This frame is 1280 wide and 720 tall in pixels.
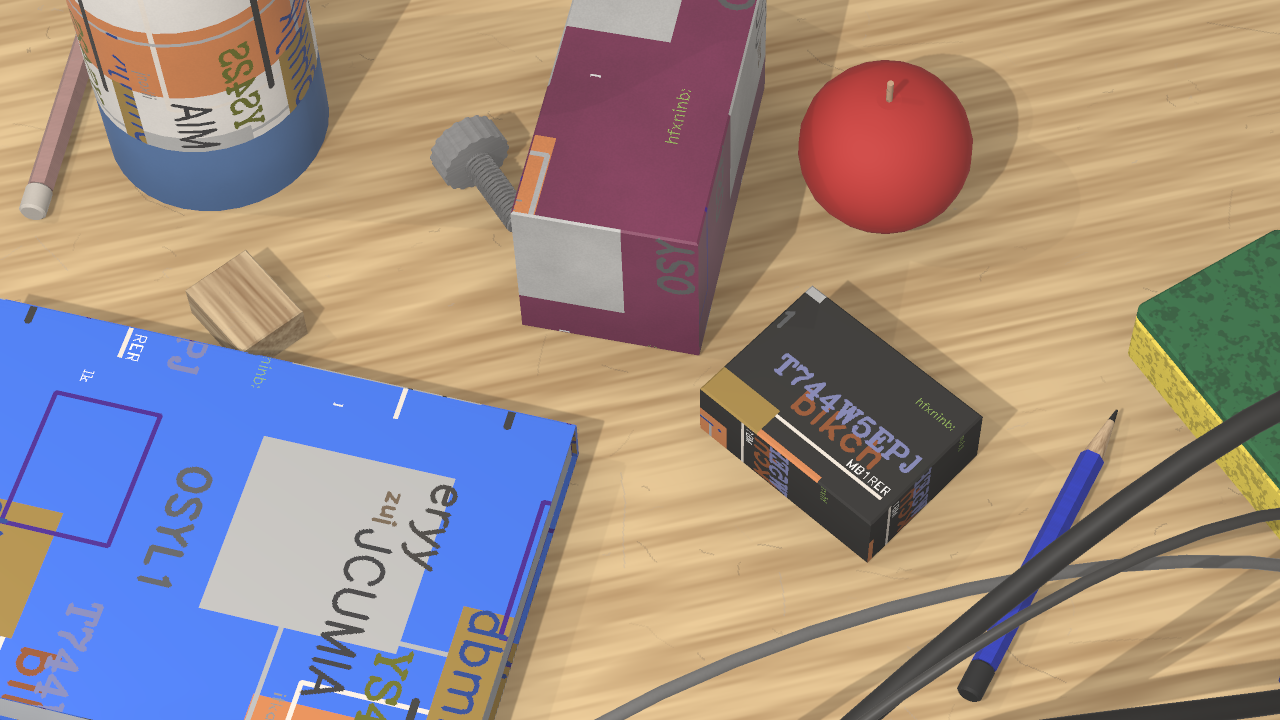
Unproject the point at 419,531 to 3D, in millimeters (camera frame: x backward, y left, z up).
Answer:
(-1052, 79, -61)

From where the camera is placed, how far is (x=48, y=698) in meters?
1.021

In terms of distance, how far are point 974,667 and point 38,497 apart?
0.340m

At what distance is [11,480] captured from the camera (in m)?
1.066

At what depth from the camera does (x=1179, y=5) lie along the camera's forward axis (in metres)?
1.194

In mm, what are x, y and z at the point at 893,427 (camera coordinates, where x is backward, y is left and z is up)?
(-1061, -91, -24)

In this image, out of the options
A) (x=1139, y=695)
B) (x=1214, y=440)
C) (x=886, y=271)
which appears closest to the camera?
(x=1214, y=440)

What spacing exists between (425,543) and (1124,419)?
0.264 m

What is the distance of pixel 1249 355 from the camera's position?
1.069 metres

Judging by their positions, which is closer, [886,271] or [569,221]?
[569,221]

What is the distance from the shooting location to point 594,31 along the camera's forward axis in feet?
3.601

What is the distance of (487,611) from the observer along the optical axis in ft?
3.395

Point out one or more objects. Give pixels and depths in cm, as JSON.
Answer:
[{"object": "box", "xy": [840, 422], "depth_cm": 106.2}]

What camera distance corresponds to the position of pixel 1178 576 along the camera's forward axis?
41.76 inches

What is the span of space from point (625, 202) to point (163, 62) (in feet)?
0.577

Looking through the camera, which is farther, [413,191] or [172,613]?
[413,191]

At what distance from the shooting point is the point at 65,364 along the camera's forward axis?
1.091m

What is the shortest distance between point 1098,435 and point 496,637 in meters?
0.235
